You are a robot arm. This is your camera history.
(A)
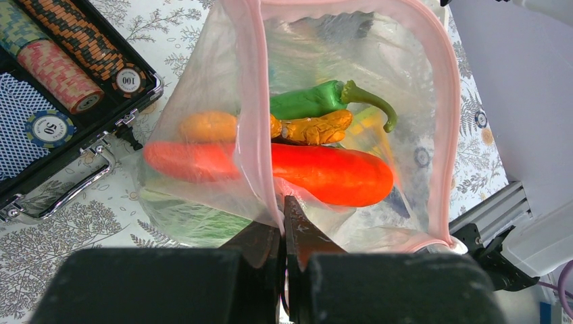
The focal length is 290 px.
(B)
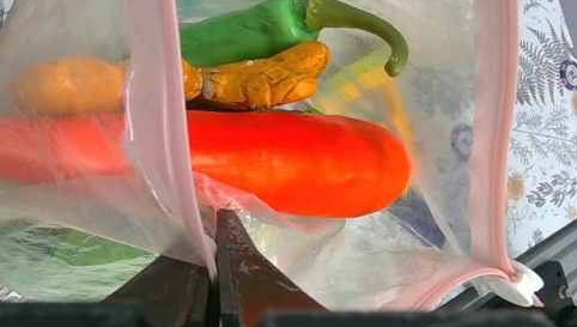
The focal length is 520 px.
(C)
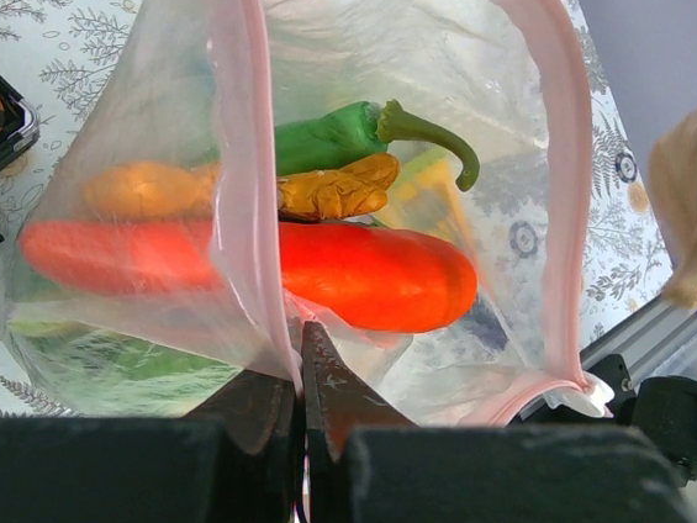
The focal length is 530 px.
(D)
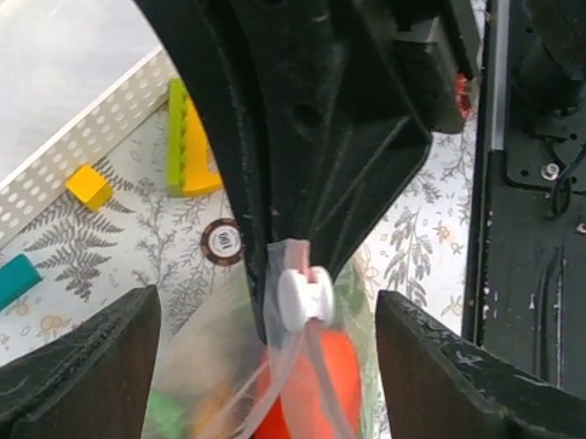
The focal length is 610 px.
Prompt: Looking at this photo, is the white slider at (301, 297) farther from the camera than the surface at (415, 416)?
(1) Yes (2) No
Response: (1) Yes

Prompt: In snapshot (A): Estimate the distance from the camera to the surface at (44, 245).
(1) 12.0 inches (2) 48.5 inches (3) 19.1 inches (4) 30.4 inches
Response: (1) 12.0 inches

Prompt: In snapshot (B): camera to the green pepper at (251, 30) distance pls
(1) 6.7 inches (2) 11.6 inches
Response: (1) 6.7 inches

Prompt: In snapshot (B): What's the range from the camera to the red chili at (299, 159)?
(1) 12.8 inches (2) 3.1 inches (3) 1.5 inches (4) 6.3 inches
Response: (4) 6.3 inches

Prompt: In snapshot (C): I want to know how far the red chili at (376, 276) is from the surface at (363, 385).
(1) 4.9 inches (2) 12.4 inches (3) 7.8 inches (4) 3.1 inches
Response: (4) 3.1 inches

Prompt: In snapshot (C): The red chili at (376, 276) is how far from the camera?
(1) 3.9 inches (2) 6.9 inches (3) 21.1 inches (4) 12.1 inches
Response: (2) 6.9 inches

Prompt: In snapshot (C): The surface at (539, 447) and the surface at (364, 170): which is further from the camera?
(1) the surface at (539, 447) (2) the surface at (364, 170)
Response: (2) the surface at (364, 170)

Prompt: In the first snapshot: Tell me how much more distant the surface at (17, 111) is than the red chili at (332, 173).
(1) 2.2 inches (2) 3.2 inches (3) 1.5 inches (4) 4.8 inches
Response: (4) 4.8 inches

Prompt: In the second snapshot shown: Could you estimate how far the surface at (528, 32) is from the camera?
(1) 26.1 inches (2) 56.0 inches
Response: (1) 26.1 inches

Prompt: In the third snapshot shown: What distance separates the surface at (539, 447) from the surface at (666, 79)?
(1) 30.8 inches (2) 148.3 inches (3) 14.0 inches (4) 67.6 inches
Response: (1) 30.8 inches

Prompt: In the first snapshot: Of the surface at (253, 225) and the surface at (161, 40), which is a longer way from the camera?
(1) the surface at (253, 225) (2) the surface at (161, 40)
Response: (2) the surface at (161, 40)

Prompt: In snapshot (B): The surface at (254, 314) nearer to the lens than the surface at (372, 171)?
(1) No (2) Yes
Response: (2) Yes

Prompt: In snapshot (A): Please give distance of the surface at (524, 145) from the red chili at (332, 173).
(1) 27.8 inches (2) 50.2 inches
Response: (1) 27.8 inches

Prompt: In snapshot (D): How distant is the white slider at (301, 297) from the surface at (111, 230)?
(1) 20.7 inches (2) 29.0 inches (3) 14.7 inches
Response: (3) 14.7 inches

